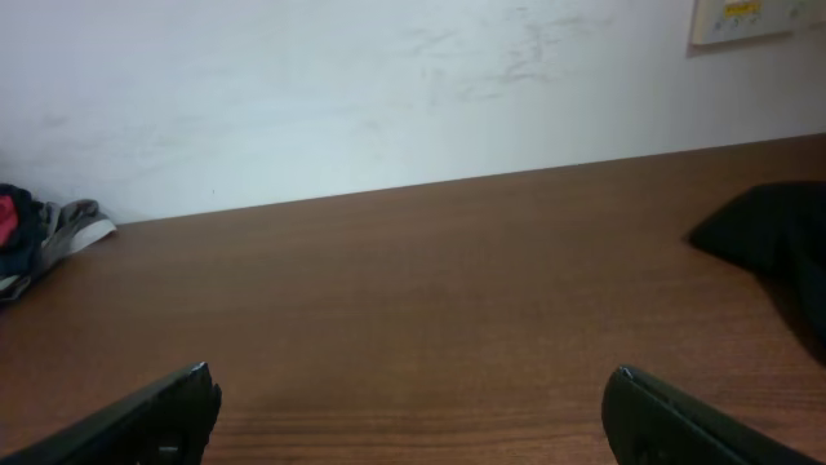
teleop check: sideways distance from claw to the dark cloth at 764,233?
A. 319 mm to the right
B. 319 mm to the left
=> A
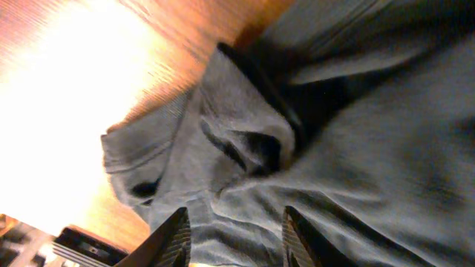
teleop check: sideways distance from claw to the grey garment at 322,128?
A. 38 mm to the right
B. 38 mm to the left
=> A
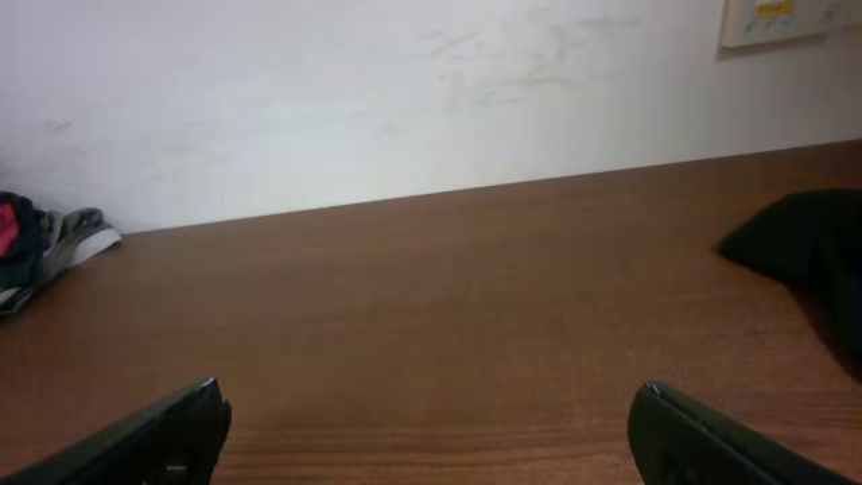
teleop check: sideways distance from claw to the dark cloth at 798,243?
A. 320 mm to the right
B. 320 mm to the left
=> A
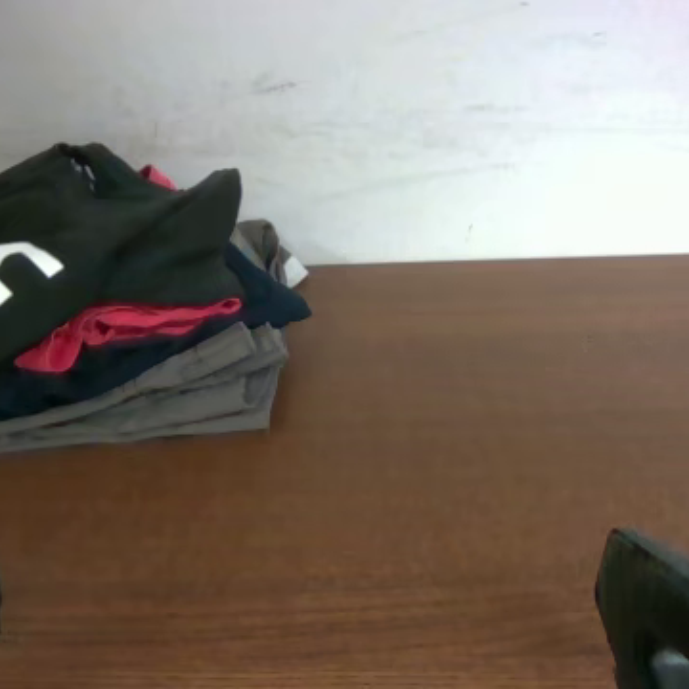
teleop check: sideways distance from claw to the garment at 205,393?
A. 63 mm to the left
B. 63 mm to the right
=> A
